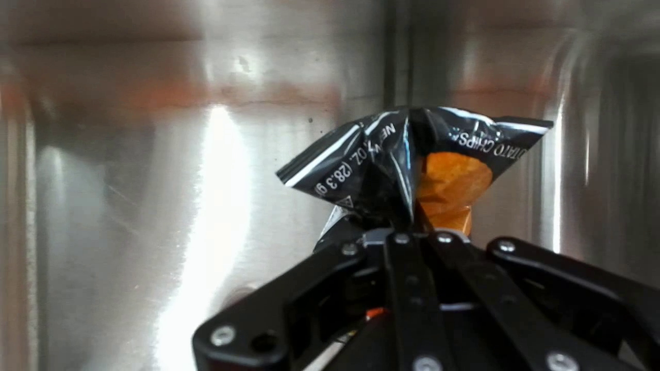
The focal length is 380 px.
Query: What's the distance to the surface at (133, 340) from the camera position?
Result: 24.9 centimeters
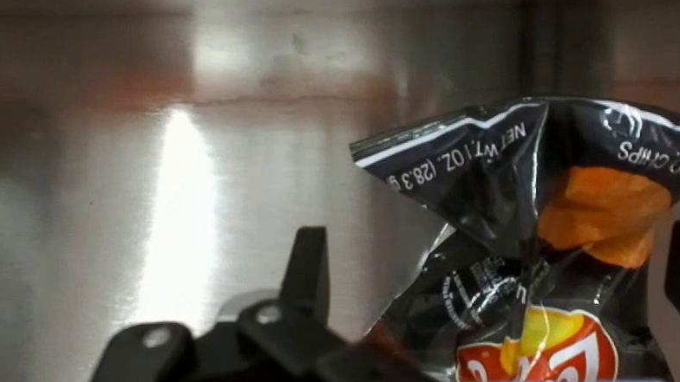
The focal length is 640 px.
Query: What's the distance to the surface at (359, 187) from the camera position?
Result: 25.8 centimeters
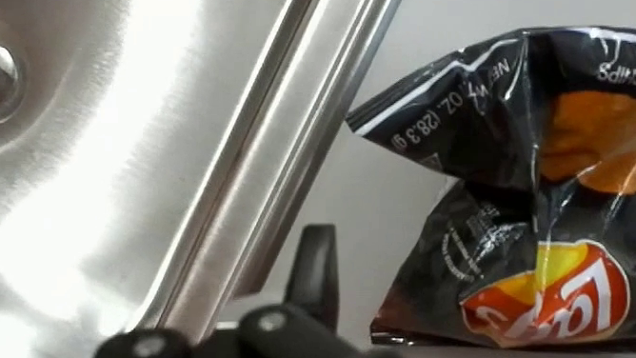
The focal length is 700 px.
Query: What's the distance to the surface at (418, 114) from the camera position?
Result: 21.9 centimeters
